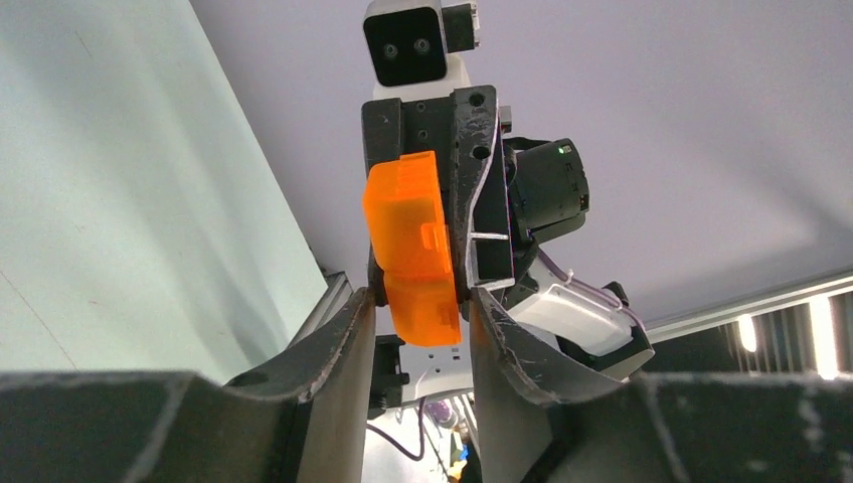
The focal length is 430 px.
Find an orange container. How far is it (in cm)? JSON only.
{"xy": [403, 211], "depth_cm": 12.4}
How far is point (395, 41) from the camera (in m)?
0.233
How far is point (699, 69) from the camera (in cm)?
66.4
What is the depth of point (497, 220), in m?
0.211
